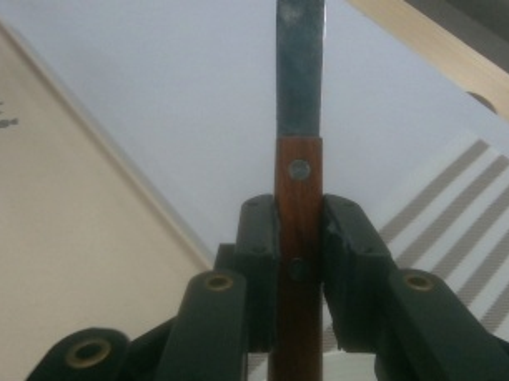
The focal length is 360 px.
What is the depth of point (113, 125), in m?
0.288
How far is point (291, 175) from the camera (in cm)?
8.7
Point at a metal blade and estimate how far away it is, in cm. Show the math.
Pixel: (300, 67)
Edges: (276, 68), (321, 68)
Span in the image = 321 - 276 = 45 px
Real span ≈ 1.1 cm
Distance from the camera = focal length · real span / span in the image = 360 · 1.1 / 45 = 8.8 cm
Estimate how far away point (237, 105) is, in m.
0.314
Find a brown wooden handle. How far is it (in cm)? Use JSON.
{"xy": [296, 250], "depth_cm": 8.9}
